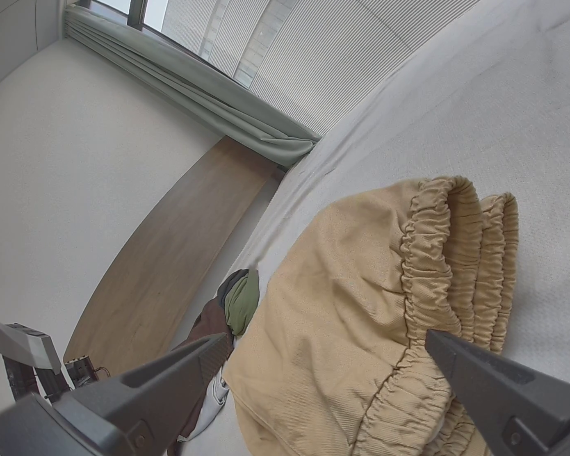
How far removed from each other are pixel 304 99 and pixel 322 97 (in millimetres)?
107

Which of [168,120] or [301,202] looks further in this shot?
[168,120]

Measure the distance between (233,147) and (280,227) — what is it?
0.939 metres

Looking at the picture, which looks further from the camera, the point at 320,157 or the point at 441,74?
the point at 320,157

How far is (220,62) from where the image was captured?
3.642 feet

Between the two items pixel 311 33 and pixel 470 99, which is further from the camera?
pixel 311 33

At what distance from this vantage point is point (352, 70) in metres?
0.851

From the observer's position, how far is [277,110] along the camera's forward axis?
107.7 centimetres

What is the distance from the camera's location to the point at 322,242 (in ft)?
0.526

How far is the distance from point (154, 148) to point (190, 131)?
0.259m

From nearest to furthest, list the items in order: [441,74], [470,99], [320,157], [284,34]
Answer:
[470,99]
[441,74]
[320,157]
[284,34]

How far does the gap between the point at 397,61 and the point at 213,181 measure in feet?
3.622

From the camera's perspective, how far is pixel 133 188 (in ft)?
3.313

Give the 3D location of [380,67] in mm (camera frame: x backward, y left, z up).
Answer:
(-777, -412, 755)

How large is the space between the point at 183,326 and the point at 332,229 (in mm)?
950

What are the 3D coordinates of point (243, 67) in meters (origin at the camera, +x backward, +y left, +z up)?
(-1.082, 0.277, 0.935)

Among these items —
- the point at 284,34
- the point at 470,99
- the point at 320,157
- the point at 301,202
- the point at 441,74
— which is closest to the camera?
the point at 470,99

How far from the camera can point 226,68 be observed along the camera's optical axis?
113.0 cm

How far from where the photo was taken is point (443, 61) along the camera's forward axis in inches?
10.96

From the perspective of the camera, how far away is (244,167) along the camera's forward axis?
127.8 centimetres

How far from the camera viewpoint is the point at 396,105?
0.362m

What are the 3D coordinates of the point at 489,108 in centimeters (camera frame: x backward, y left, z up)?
(-12.4, -18.4, 11.6)

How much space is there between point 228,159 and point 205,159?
0.445ft
